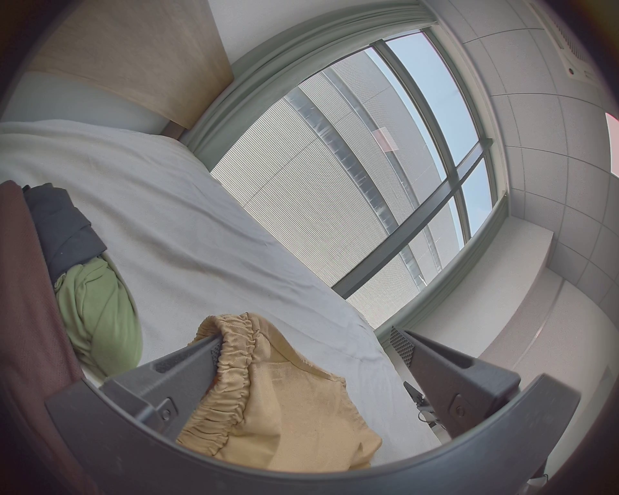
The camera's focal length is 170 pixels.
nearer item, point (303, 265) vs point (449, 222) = point (303, 265)
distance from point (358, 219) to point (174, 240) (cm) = 123.2
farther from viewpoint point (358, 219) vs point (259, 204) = point (358, 219)
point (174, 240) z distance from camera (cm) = 29.0
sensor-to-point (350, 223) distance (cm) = 129.9
